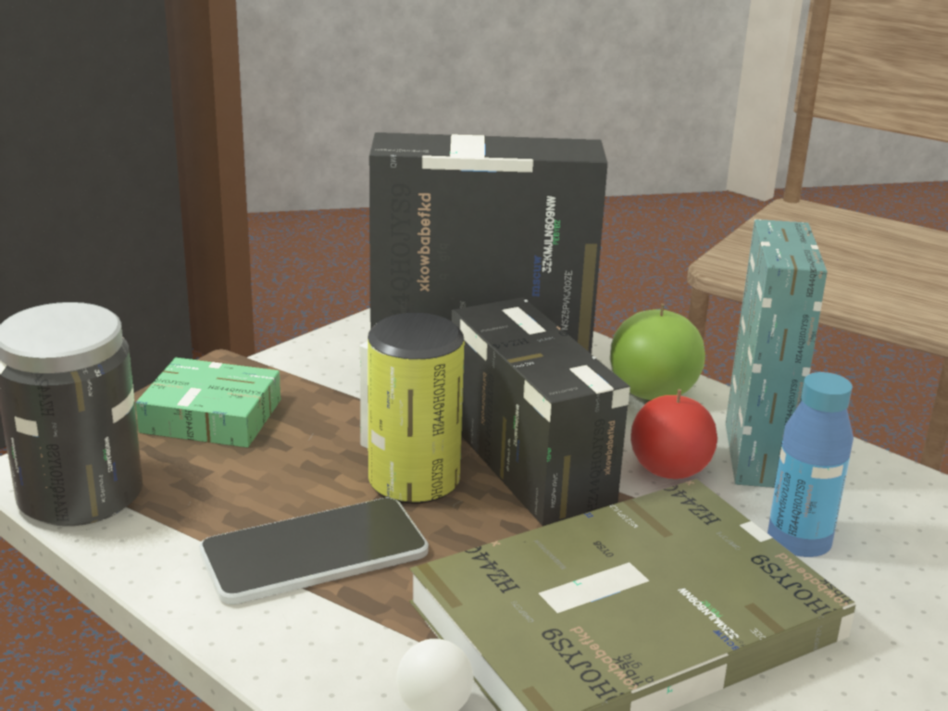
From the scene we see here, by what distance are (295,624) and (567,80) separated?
8.989 feet

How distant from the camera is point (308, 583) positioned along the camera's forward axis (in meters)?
0.801

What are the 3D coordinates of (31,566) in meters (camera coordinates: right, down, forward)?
(-0.687, 0.326, 1.954)

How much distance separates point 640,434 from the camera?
91.2 cm

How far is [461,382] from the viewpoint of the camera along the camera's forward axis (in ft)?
2.852

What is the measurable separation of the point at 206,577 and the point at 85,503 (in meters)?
0.103

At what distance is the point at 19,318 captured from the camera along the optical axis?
83.5 centimetres

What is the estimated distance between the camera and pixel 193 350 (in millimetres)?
2612

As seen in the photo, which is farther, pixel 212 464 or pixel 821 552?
pixel 212 464

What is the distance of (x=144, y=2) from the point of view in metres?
2.158

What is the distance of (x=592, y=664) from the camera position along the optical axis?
2.325 feet

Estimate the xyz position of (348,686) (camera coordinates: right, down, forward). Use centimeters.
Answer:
(-7.2, 19.0, 72.5)

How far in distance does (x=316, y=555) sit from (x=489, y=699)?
16.6 centimetres

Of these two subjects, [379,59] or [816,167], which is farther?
[816,167]

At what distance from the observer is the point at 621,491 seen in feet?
3.001

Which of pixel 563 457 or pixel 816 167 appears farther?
pixel 816 167

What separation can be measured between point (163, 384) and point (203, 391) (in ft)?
0.110
